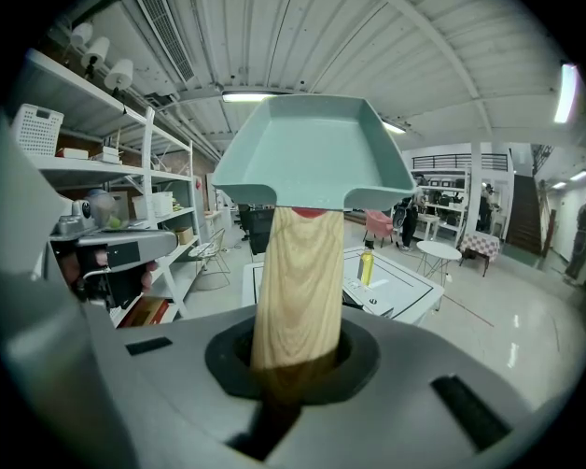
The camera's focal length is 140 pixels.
What's the distance from my viewpoint to the yellow bottle @ (x=367, y=267) (m)?
0.50 metres.
Give me the depth of the spot at (x=238, y=277). In m, please.
2.00 metres.
I want to know how far the spot at (x=249, y=191) is from the camera. In m, please.
0.12 metres.
If I'm looking through this camera, how far away is the spot at (x=239, y=287) (m)?
1.79 metres.
When you look at this photo, can you tell me which of the two, the spot at (x=216, y=291) or the spot at (x=202, y=119), is positioned farther away from the camera that took it?
The spot at (x=202, y=119).
What's the depth of the spot at (x=190, y=227) in this frame (m)?
1.73 metres.
What's the depth to the spot at (x=208, y=208) (m)?
4.18 metres.
